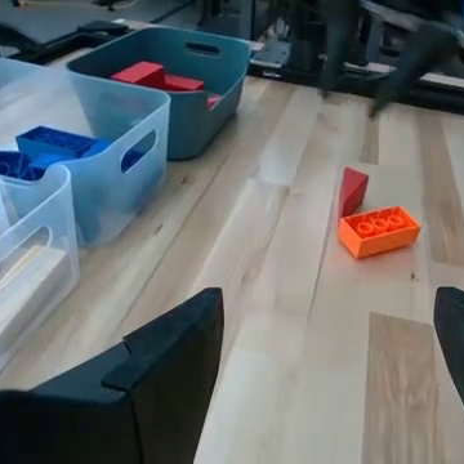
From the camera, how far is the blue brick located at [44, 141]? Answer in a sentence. The depth is 39.1cm.
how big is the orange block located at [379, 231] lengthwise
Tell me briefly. Probably 7.4cm.
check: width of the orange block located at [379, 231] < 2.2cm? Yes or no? No.
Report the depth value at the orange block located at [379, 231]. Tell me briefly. Around 35.5cm.
